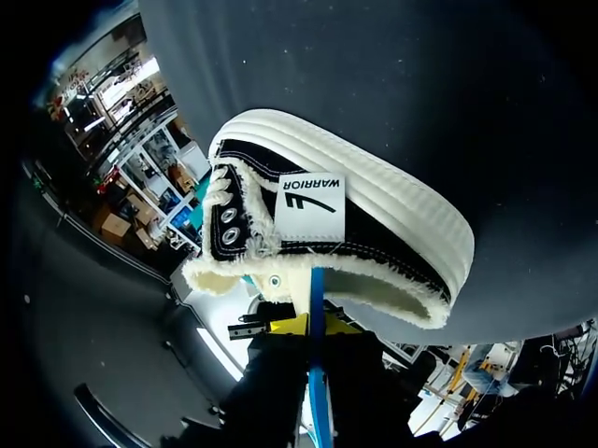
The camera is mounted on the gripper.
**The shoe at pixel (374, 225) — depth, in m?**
0.086

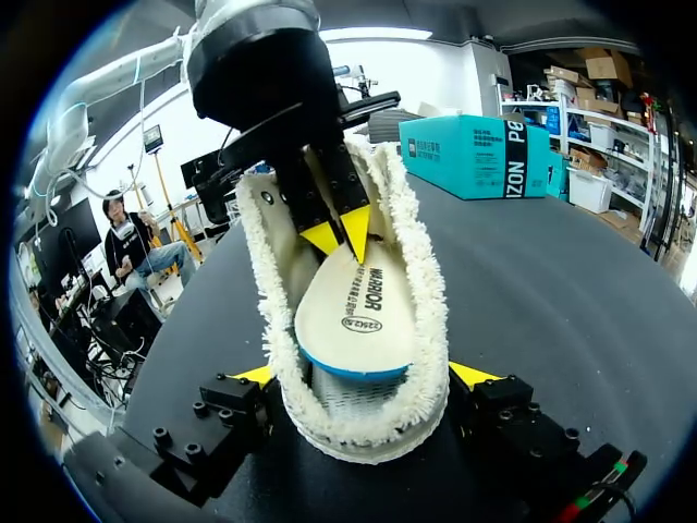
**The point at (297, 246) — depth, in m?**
0.137

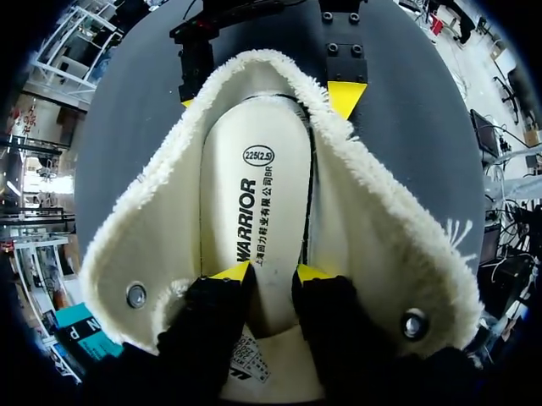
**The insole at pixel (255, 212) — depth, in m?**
0.094

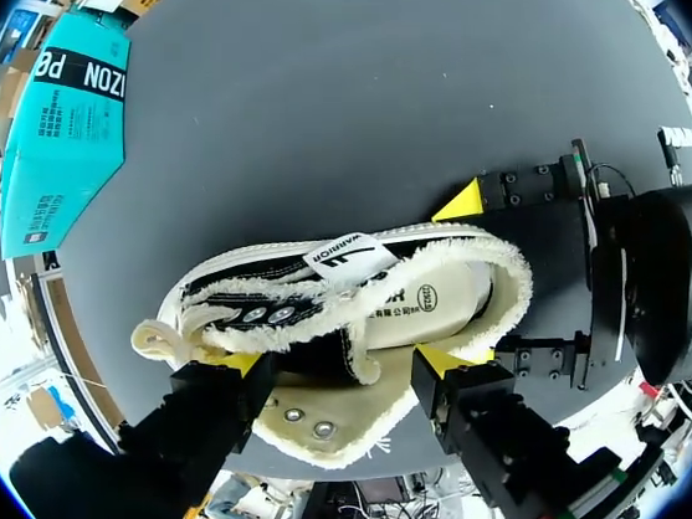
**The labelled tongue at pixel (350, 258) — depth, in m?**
0.122

